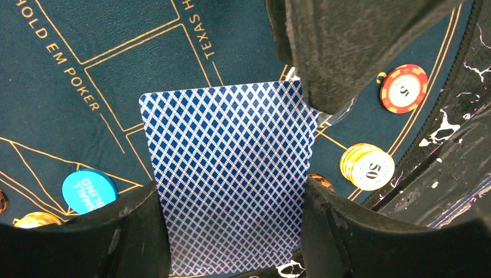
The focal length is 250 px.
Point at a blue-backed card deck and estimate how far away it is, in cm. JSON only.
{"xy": [229, 132], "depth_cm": 9.8}
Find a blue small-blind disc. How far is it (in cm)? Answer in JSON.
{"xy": [89, 189], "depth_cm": 23.3}
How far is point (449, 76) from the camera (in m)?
0.220
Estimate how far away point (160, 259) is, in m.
0.103
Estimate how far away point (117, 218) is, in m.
0.077
